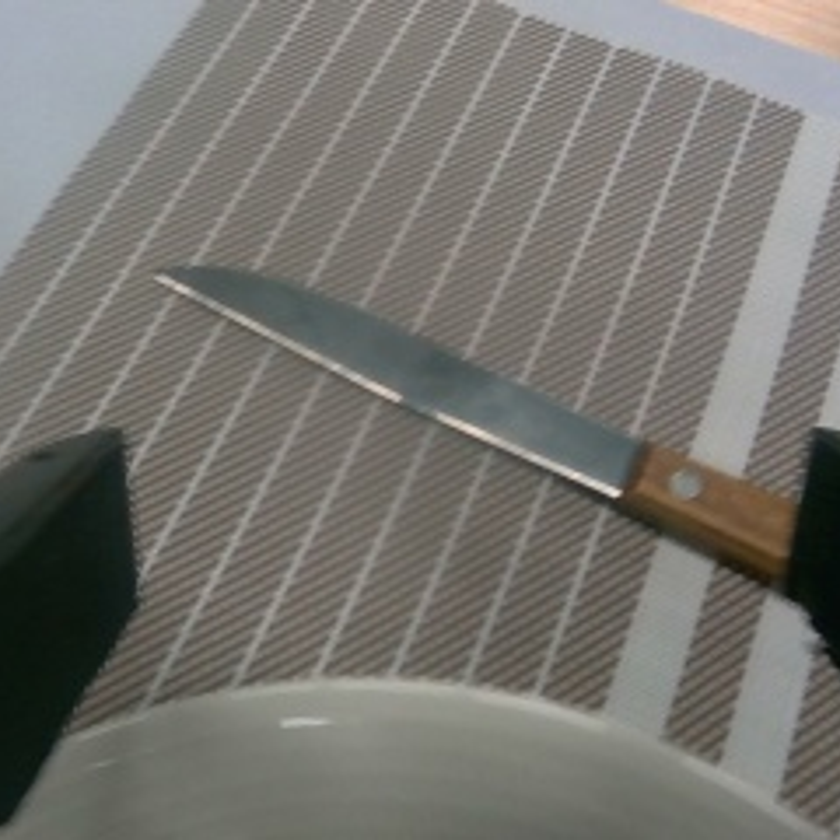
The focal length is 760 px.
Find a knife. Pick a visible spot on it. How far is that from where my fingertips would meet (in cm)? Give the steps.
Where the fingertips would meet: pixel (450, 463), depth ~ 11.2 cm
Knife: pixel (474, 411), depth ~ 15.8 cm
Forward = object depth - fingertip depth = 15.8 - 11.2 = 4.6 cm
Right of the fingertips ~ 0.9 cm
Down from the fingertips ~ -0.8 cm
Distance = sqrt(forward**2 + right**2 + down**2) = sqrt(4.6**2 + 0.9**2 + (-0.8)**2) = 4.8 cm
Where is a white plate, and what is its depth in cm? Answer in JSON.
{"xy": [386, 764], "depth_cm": 10.4}
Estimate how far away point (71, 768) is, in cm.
10.2
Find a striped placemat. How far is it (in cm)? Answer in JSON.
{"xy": [439, 173], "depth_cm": 18.0}
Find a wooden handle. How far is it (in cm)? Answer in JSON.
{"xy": [719, 512], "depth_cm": 14.2}
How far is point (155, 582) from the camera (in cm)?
14.6
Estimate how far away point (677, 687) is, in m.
0.141
